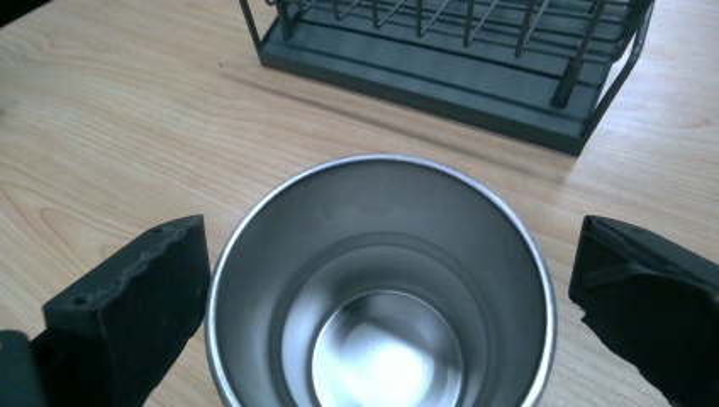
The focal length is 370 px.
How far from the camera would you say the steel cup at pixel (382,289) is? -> 13.7 centimetres
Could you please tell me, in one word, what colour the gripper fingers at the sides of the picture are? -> Black
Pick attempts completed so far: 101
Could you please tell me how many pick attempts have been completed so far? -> 101 pick attempts
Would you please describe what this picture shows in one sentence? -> An empty round metal cup sits between two dark gripper fingers on a light wood-grain surface, with a dark wire rack behind it.
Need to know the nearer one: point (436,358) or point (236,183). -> Point (436,358)
